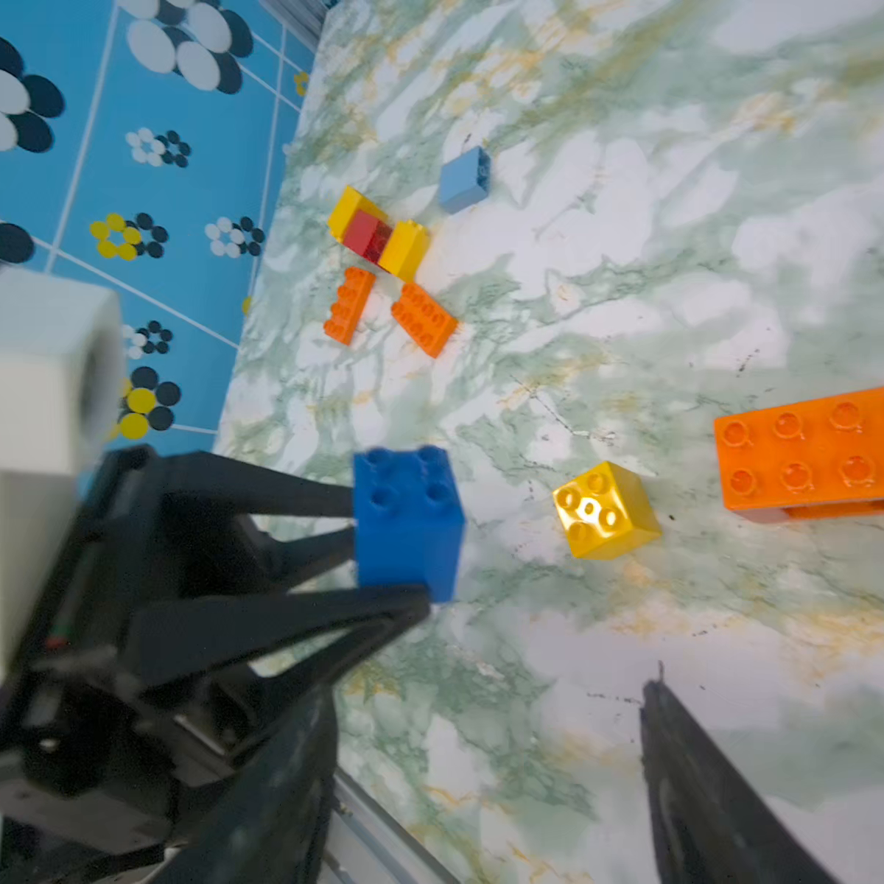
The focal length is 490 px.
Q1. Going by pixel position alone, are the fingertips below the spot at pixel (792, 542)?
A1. yes

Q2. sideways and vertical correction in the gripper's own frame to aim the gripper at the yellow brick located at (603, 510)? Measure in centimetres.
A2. 5.2 to the right / 4.0 down

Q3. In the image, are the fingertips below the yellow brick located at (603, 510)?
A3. yes

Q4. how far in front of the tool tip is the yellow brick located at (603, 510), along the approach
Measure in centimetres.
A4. 12.3

